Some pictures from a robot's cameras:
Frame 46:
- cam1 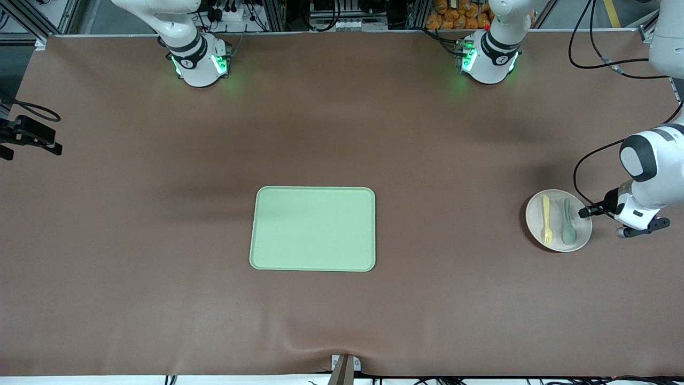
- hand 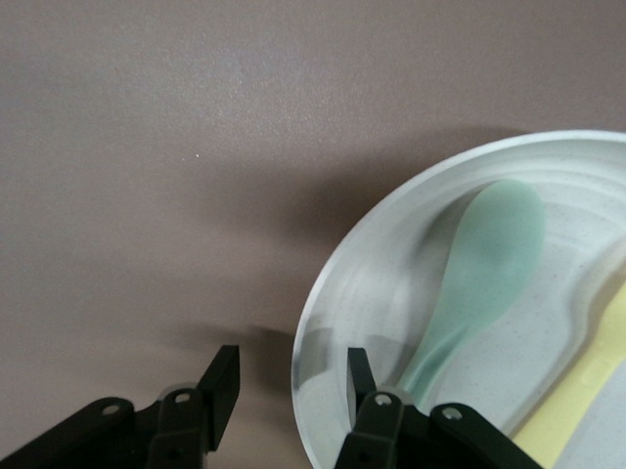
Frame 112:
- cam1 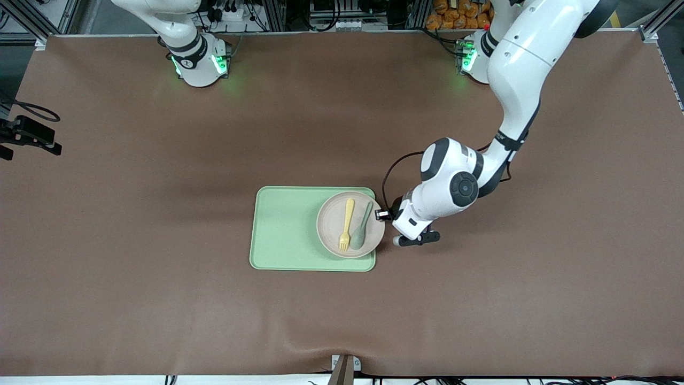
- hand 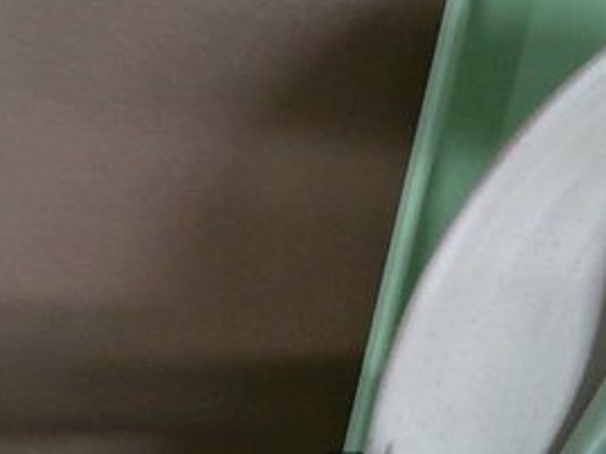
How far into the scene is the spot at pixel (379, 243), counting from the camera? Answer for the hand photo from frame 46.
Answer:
It's roughly 0.156 meters from the lens.
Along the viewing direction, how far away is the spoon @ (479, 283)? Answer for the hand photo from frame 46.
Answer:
About 0.155 meters.
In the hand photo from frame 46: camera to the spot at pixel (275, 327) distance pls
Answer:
The camera is 0.181 meters from the spot at pixel (275, 327).
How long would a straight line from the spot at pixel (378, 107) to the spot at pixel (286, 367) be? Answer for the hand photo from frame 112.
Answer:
Roughly 0.063 meters in a straight line.
